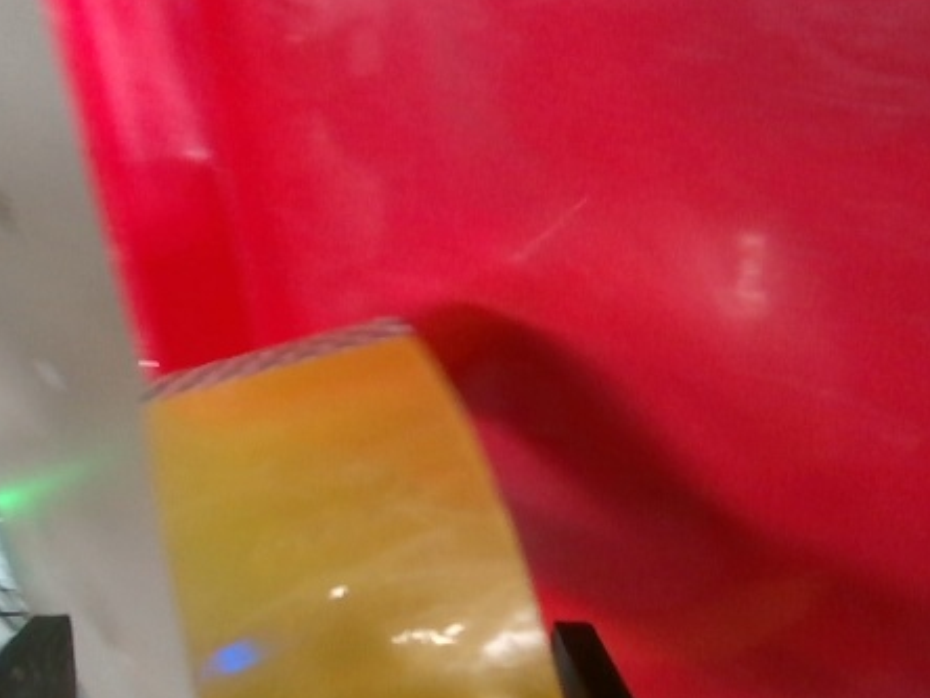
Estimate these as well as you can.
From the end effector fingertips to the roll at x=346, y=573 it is 4.9 centimetres.
